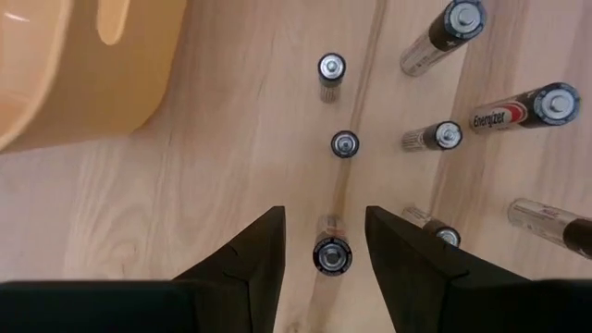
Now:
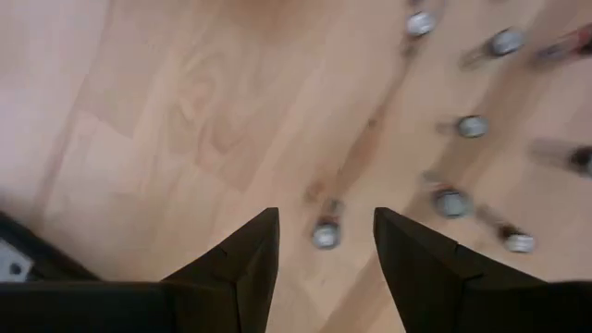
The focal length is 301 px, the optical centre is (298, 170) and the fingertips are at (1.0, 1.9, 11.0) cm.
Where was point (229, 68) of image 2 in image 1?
[150, 221]
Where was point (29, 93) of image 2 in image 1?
out of view
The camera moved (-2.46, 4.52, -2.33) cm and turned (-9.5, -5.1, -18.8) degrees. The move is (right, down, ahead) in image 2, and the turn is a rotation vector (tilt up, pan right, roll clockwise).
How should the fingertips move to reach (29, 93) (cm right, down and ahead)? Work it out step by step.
Match in image 1: out of view, so can't triangulate
Depth ≈ 22.3 cm
Right of the camera ≈ -20.3 cm
Down from the camera ≈ -5.7 cm
Offset = (right, down, depth) - fingertips = (-20.3, -5.7, 22.3) - (1.0, 1.9, 11.0) = (-21.3, -7.6, 11.3) cm
Between the fingers? no
